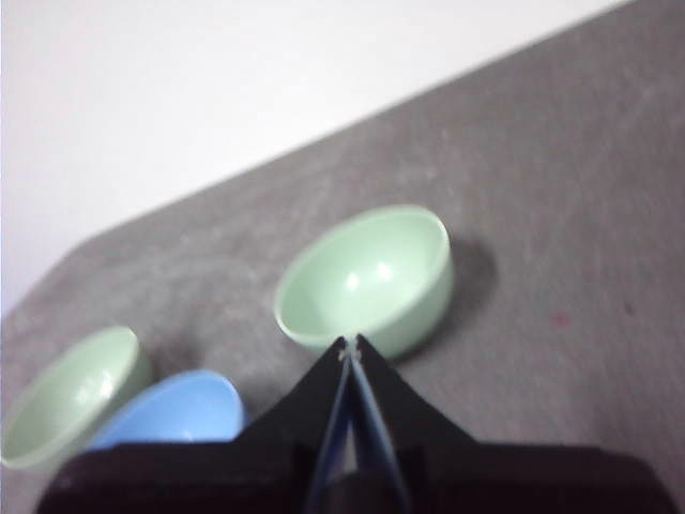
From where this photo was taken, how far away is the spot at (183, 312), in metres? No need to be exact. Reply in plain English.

The spot at (183, 312) is at a depth of 0.56 metres.

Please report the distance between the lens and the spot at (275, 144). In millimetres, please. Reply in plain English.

The range from the camera to the spot at (275, 144) is 828 millimetres.

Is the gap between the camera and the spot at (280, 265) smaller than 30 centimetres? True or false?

false

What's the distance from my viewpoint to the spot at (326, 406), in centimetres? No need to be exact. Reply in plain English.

The z-distance from the camera to the spot at (326, 406) is 9 centimetres.

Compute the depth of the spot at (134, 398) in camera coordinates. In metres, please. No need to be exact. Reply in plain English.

The distance between the lens and the spot at (134, 398) is 0.40 metres.

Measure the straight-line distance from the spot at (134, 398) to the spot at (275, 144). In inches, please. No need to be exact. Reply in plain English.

Measured in 3D, the distance from the spot at (134, 398) to the spot at (275, 144) is 21 inches.

